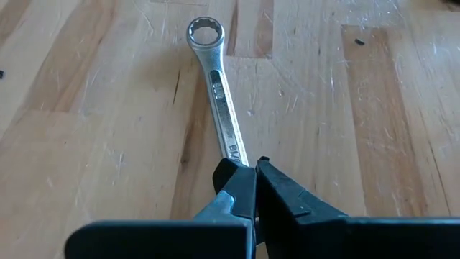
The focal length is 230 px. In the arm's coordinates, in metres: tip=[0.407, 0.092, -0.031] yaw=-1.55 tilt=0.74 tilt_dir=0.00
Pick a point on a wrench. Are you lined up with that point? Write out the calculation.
Wrench: at (216, 86)
Going straight down, the gripper lands at: (256, 170)
Gap right in the image ≈ -0.019 m
Gap up in the image ≈ 0.031 m
Image right, in the arm's axes = (cos(yaw), sin(yaw)) = (cos(-1.55), sin(-1.55)) = (0.021, -1.000)
Image up, in the arm's axes = (-sin(yaw), cos(yaw)) = (1.000, 0.021)
Move = gap right * image right + gap up * image up = -0.019 * (0.021, -1.000) + 0.031 * (1.000, 0.021) = (0.031, 0.020) m
Goal = tip + move = (0.407, 0.092) + (0.031, 0.020) = (0.438, 0.112) m
Distance to move = sqrt(0.031^2 + 0.020^2) = 0.037 m
Lined up (within 0.02 m)? 0.037 >= 0.02, so no
